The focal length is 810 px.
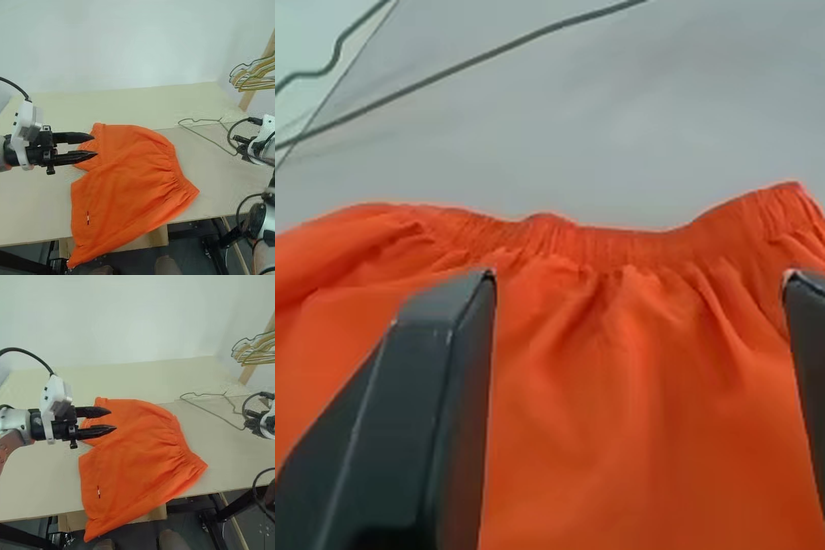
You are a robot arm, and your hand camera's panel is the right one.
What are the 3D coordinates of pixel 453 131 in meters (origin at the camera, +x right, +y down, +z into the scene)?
(-0.063, -0.093, 0.517)

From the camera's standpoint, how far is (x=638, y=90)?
52.0 centimetres

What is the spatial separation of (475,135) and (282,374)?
22.3cm

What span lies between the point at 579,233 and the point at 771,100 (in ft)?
0.583

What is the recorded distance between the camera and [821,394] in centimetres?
8.9

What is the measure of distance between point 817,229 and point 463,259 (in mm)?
168

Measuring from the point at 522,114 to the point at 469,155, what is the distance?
1.96 inches

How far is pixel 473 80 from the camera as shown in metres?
0.560

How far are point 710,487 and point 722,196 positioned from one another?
0.195 metres

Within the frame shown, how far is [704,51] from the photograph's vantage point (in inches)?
21.26

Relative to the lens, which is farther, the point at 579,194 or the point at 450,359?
the point at 579,194

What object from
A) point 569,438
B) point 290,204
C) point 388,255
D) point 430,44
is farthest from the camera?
point 430,44

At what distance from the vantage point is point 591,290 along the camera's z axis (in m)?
0.365

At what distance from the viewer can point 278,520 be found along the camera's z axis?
0.212 feet

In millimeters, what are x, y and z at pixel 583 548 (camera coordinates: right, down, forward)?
(11, 95, 280)

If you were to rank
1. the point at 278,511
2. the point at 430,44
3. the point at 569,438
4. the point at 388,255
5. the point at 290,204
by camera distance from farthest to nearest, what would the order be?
the point at 430,44 → the point at 290,204 → the point at 388,255 → the point at 569,438 → the point at 278,511

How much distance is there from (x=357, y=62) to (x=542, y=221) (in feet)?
0.938

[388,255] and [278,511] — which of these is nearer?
[278,511]

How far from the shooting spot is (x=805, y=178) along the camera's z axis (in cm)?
43.7

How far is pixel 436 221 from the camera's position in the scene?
0.403 metres

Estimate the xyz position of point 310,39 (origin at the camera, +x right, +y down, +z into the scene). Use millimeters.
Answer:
(-193, -191, 642)

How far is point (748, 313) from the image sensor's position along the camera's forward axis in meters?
0.339

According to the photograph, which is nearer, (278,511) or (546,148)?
(278,511)
